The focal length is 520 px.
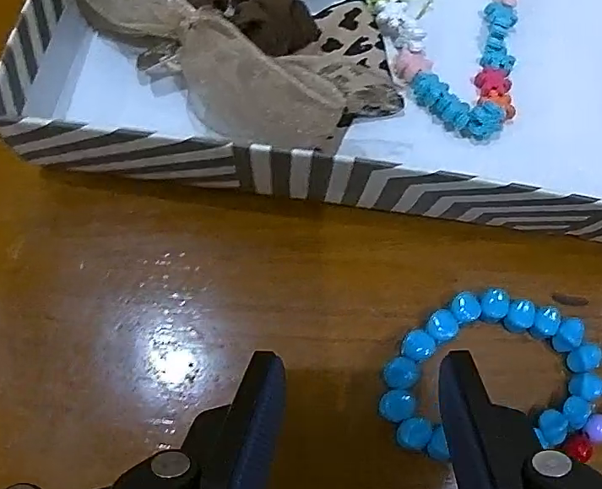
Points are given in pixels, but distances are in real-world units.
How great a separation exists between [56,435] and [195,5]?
138mm

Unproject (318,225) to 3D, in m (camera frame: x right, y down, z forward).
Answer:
(0.005, -0.006, 0.160)

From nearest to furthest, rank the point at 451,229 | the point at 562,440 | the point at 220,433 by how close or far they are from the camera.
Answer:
the point at 220,433 → the point at 562,440 → the point at 451,229

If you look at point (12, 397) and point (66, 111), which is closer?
point (12, 397)

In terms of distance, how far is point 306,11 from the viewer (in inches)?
6.35

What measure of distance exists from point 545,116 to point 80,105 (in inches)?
6.60

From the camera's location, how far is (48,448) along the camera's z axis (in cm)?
13.7

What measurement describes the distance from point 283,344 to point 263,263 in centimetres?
2.5

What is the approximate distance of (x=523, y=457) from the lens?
7.8 cm

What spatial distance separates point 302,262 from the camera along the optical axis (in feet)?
0.511

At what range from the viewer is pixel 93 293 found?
151 millimetres

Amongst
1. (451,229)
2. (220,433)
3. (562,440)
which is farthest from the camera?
(451,229)

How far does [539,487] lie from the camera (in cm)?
6.9

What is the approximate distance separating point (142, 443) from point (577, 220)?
14.4cm

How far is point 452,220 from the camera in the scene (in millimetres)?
161

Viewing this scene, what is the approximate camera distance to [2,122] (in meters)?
0.128

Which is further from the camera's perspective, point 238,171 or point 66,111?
point 66,111

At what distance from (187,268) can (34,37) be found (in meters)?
0.091

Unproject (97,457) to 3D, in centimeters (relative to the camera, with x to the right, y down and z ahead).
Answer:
(-6.2, 6.2, 13.7)

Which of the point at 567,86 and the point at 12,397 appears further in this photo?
the point at 567,86

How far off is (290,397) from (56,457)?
0.076 metres

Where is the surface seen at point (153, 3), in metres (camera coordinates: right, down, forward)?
(-0.047, -0.072, 0.141)

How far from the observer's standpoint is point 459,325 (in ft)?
0.489
